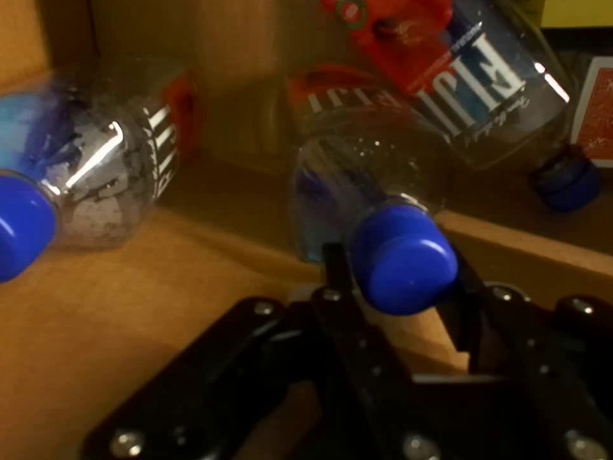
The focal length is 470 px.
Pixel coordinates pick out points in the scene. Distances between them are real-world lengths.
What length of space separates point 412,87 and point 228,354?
0.156 meters

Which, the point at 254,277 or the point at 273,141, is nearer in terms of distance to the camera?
the point at 254,277

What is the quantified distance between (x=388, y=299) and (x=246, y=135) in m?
0.184

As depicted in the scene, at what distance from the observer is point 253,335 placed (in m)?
0.108

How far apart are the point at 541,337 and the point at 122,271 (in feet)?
0.495

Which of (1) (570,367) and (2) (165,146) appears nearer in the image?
(1) (570,367)

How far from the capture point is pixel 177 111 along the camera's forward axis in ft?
0.759

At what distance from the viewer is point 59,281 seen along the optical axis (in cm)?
17.8

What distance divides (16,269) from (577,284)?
21.0cm

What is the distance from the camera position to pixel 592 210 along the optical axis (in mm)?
263

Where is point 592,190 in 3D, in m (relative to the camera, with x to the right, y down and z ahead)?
(0.143, -0.020, 0.234)

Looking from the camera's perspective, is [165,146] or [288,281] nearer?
[288,281]

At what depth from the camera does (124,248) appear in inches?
7.91

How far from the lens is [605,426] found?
0.073m

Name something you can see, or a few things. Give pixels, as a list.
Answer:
- clear bottle (337, 184)

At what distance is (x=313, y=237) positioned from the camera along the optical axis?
0.190 meters

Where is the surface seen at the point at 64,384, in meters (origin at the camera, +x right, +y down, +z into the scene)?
(-0.070, 0.045, 0.136)

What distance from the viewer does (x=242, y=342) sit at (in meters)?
0.105
